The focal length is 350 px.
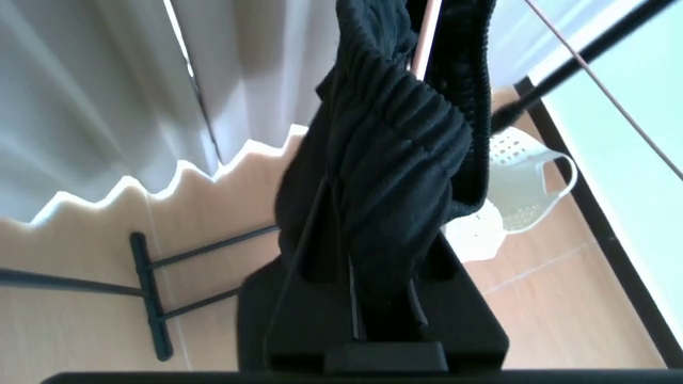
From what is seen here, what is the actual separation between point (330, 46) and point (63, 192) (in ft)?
3.128

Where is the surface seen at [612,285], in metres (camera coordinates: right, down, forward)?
(1.130, 0.376, 1.442)

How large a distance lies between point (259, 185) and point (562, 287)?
127.2 centimetres

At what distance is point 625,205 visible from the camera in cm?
136.6

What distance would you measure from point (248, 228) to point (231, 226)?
6.0 cm

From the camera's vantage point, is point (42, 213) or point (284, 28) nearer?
point (284, 28)

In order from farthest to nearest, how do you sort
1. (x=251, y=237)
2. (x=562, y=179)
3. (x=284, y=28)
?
(x=562, y=179), (x=251, y=237), (x=284, y=28)

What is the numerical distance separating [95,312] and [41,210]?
37.6 centimetres

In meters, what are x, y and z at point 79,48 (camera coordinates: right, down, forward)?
(-0.479, -0.269, 0.630)

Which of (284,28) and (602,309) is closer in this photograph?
(284,28)

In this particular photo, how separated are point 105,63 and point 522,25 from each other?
1.255 m

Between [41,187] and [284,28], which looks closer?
[284,28]

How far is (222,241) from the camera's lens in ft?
3.976

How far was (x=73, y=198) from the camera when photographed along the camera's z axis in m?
1.153

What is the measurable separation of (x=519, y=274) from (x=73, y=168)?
5.166ft

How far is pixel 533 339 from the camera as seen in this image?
1.298 m

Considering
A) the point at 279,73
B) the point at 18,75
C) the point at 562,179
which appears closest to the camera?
the point at 18,75

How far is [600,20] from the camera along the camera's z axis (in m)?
1.257

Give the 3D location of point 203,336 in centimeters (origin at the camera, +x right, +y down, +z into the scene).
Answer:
(-44.1, 45.5, 111.2)

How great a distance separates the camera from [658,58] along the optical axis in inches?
44.70

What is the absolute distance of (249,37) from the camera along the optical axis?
2.606 ft

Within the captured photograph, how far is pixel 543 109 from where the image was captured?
5.211 feet

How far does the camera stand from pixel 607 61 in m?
1.280
